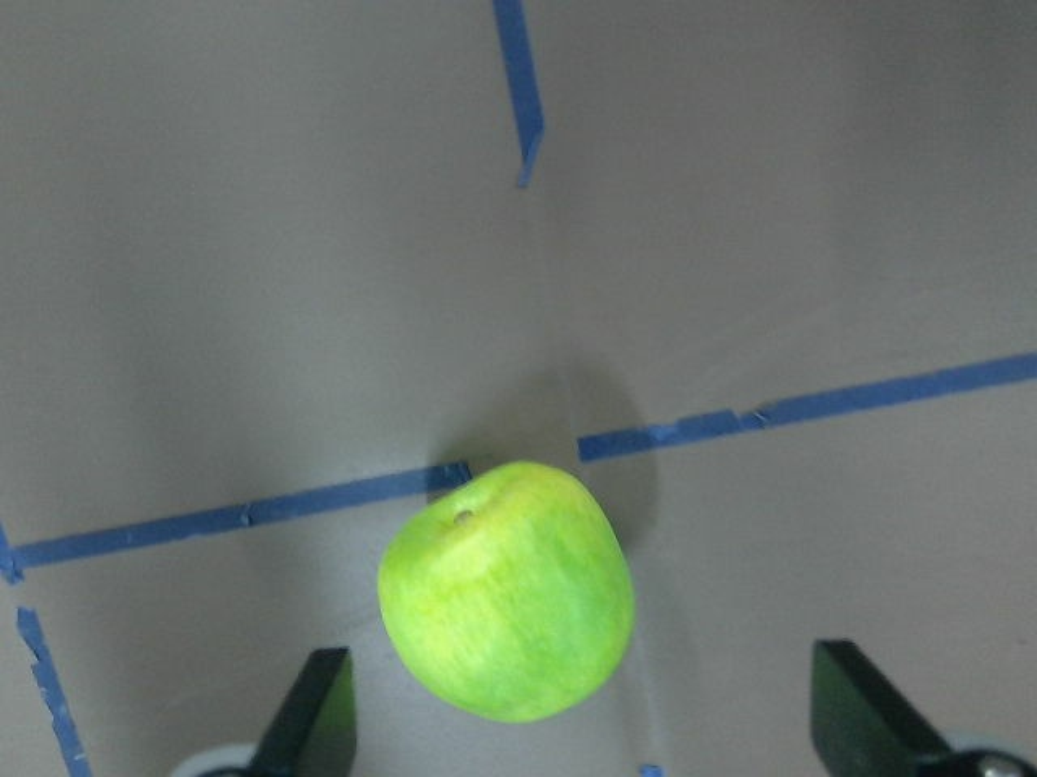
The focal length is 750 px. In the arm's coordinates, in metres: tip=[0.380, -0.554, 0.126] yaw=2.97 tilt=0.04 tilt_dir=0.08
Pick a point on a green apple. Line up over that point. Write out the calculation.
Green apple: at (506, 591)
Spot straight below the gripper: (570, 542)
Error right in the picture ≈ -0.021 m
Error up in the picture ≈ -0.015 m
Picture right, in the arm's axes = (cos(yaw), sin(yaw)) = (cos(2.97), sin(2.97)) = (-0.985, 0.171)
Picture up, in the arm's axes = (-sin(yaw), cos(yaw)) = (-0.171, -0.985)
Move = error right × picture right + error up × picture up = -0.021 × (-0.985, 0.171) + (-0.015) × (-0.171, -0.985) = (0.023, 0.011) m
Target = tip + move = (0.380, -0.554) + (0.023, 0.011) = (0.403, -0.543) m
Length of the move = √(0.023² + 0.011²) = 0.025 m
Lined up already (within 0.02 m)? 0.025 ≥ 0.02, so no
